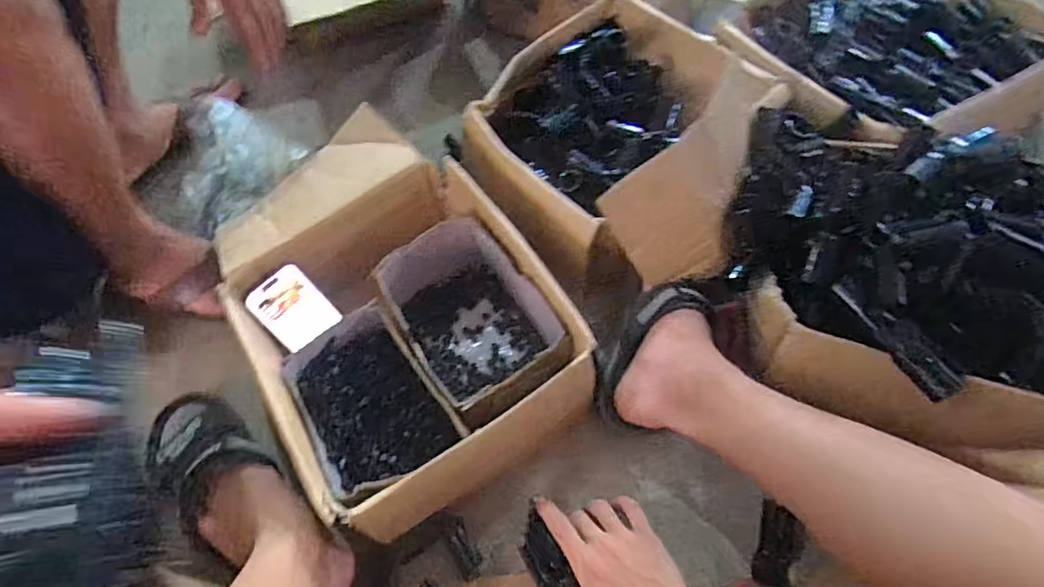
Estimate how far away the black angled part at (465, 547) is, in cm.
59.3
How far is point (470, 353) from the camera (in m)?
0.621
